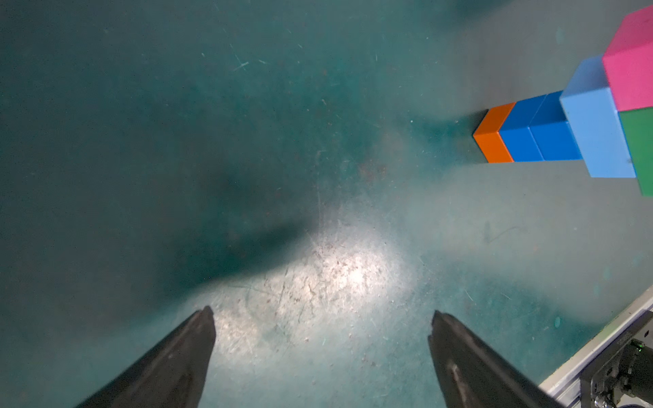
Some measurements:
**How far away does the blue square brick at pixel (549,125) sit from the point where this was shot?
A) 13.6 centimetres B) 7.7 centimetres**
A

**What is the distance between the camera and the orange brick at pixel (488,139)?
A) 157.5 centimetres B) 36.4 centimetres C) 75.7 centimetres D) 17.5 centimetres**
D

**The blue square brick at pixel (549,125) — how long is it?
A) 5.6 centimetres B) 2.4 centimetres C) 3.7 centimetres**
C

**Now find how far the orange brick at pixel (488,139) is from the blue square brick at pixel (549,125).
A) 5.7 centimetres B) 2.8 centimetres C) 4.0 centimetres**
C

